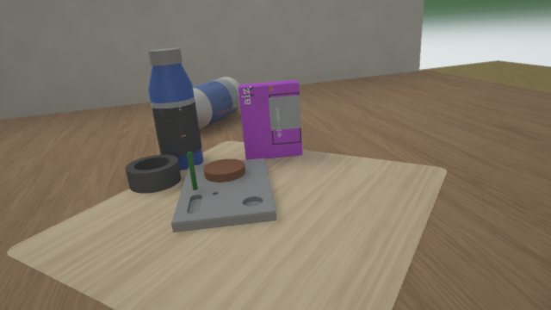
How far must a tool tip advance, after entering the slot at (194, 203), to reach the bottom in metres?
0.004
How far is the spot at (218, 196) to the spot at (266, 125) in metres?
0.109
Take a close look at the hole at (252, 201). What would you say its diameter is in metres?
0.016
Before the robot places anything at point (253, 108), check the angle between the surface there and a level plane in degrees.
90
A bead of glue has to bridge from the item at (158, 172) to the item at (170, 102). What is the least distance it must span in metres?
0.005
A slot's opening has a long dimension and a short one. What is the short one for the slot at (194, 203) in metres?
0.009
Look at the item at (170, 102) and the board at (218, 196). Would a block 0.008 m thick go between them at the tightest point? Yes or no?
yes
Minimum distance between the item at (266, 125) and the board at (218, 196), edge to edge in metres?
0.018
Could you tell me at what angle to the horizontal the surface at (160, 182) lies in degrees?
90
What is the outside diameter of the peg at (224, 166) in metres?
0.037
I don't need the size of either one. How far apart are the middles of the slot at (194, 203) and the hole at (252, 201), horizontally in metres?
0.045
